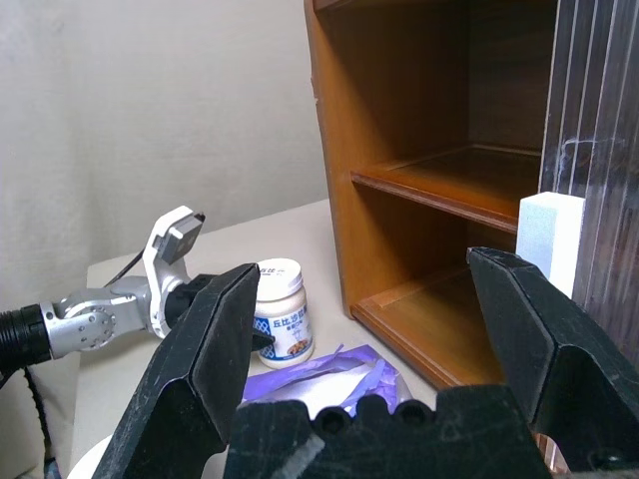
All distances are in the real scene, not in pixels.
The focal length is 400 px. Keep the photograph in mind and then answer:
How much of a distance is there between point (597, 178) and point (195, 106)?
2.925ft

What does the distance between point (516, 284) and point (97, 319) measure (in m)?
0.379

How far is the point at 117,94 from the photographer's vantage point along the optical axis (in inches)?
32.53

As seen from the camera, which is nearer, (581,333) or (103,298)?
(581,333)

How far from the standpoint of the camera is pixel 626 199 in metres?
0.148

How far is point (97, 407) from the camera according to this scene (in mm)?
309

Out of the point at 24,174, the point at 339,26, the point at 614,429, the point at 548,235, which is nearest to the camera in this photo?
the point at 614,429

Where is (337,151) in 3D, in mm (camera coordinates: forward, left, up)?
(344, -21, 78)

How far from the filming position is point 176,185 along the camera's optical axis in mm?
947

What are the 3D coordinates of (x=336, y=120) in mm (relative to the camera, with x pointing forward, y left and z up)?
(335, -19, 103)

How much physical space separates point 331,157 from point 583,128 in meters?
0.217

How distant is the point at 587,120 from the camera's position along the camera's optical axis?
144mm

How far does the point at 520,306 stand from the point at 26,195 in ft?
3.301

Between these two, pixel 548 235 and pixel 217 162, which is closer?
pixel 548 235

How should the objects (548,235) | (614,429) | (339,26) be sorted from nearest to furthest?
(614,429), (548,235), (339,26)

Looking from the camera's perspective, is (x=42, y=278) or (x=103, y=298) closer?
(x=103, y=298)

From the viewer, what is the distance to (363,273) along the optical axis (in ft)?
1.317

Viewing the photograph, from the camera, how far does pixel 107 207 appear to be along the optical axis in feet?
2.959

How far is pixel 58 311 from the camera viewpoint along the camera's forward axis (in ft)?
1.176

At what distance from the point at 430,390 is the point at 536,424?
0.266 metres

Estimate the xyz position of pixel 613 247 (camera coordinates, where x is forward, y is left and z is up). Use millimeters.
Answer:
(160, -124, -3)

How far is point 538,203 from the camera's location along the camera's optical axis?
15.8 cm

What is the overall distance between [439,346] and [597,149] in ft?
0.749
